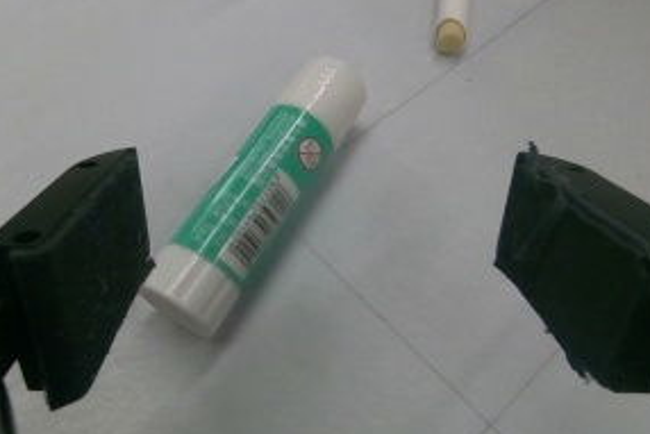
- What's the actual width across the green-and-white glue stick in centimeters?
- The green-and-white glue stick has a width of 2.2 cm.
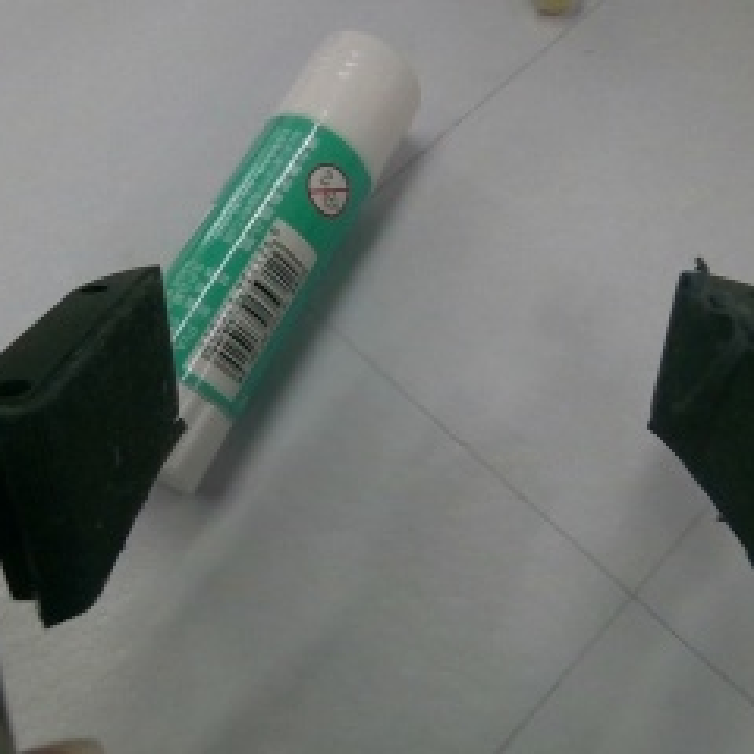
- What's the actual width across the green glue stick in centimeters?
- The green glue stick has a width of 2.3 cm.
